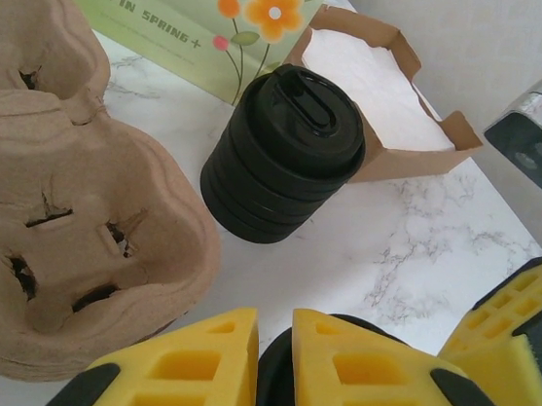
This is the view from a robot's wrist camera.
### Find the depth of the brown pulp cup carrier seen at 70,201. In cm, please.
Approximately 19.3 centimetres.

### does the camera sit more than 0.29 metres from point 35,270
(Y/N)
N

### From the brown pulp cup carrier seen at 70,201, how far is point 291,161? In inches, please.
Around 4.7 inches.

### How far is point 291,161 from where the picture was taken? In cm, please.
About 22.0 centimetres.

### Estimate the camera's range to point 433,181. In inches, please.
18.7 inches.

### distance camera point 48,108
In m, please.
I'd estimate 0.172 metres.

